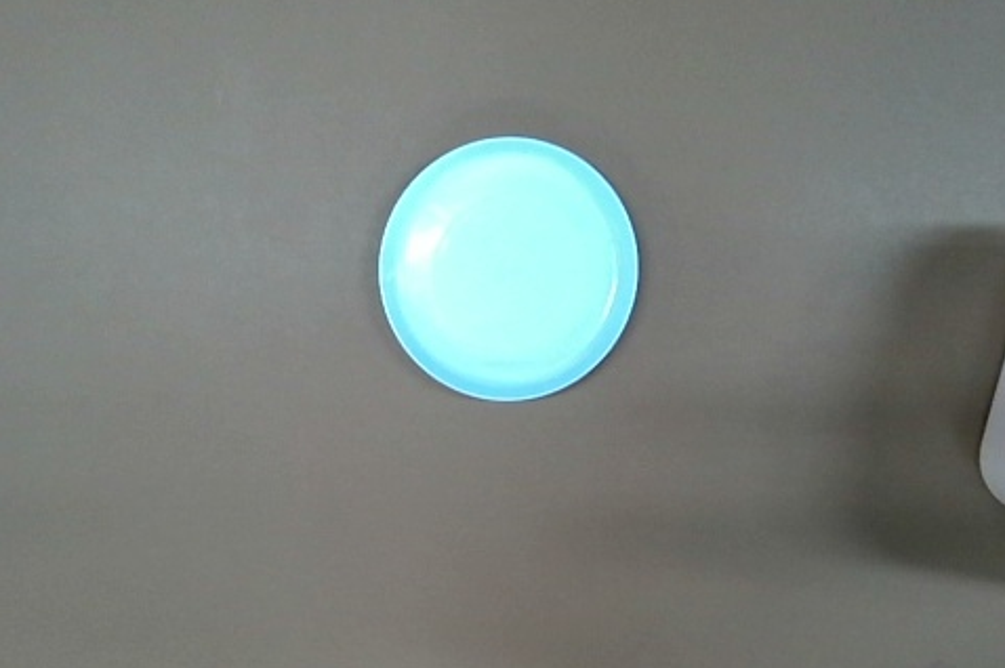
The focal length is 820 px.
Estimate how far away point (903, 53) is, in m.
0.557
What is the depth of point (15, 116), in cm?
59.7
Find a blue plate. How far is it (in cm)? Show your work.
Pixel: (507, 251)
Opposite edges: (416, 361), (600, 177)
Span in pixels = √((600 − 416)² + (361 − 177)²) = 260 px
Physical span ≈ 18.5 cm
Distance = focal length × physical span ÷ span in pixels = 820 × 18.5 ÷ 260 = 58.3 cm
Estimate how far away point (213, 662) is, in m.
0.670
